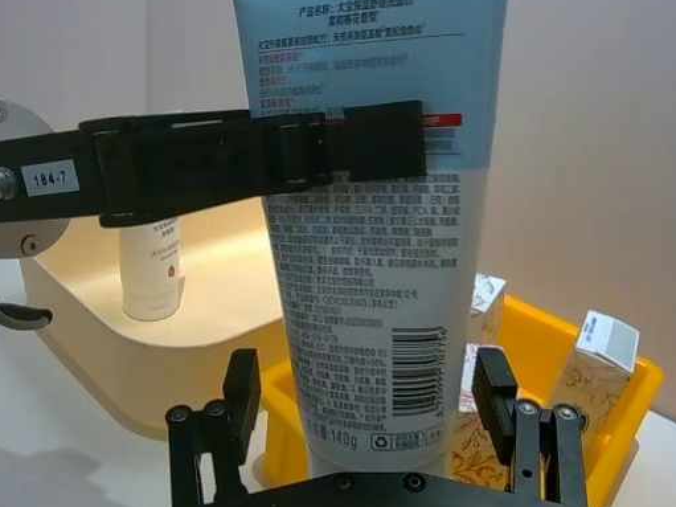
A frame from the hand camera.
Question: Is the camera closer to the spot at pixel x=19, y=123 than to the spot at pixel x=431, y=185? True or false?
Answer: False.

Question: Determine whether the spot at pixel x=360, y=405 or the spot at pixel x=483, y=456 is closer to the camera.
Answer: The spot at pixel x=360, y=405.

Question: which one is more distant the spot at pixel x=197, y=449 or the spot at pixel x=507, y=35
Answer: The spot at pixel x=507, y=35.

Question: How far away does the spot at pixel x=139, y=409 sit from the point where this was shot?
Answer: ~33.4 cm.

Question: Distance, the spot at pixel x=139, y=409 to the spot at pixel x=483, y=456?
Answer: ~21.5 cm.

